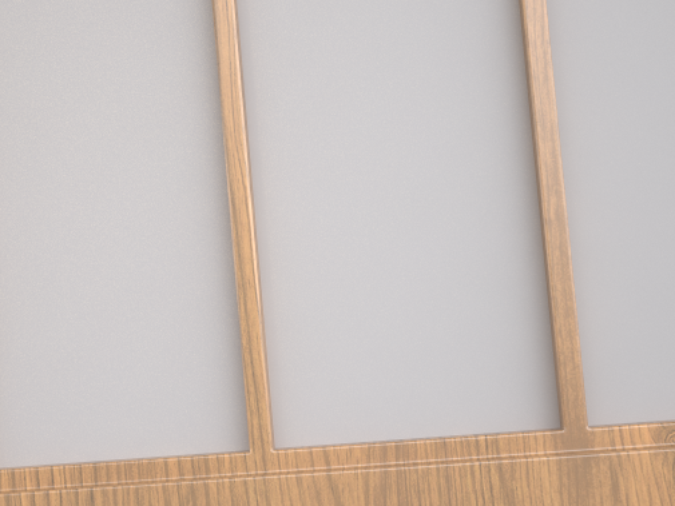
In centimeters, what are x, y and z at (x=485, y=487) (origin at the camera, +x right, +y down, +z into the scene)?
(6, 10, 50)

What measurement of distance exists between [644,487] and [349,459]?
12 centimetres

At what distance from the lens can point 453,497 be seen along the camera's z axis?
497mm

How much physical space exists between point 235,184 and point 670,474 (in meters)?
0.22

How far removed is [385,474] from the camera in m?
0.50

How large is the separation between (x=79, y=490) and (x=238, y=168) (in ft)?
0.52

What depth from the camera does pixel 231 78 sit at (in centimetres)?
52

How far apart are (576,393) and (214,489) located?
158 mm

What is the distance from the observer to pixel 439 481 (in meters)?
0.50

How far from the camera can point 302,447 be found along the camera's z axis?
51cm

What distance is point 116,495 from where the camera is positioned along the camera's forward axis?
1.65ft

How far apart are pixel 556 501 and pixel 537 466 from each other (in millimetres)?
16

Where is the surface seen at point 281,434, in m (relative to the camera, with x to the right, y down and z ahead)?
(-0.18, 0.59, 3.80)

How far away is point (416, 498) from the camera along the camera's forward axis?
498 mm

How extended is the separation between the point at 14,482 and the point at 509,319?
3288 millimetres

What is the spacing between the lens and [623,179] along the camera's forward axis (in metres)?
3.55

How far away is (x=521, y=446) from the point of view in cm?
51

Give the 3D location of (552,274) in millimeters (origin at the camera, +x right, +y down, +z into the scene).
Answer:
(90, 9, 511)
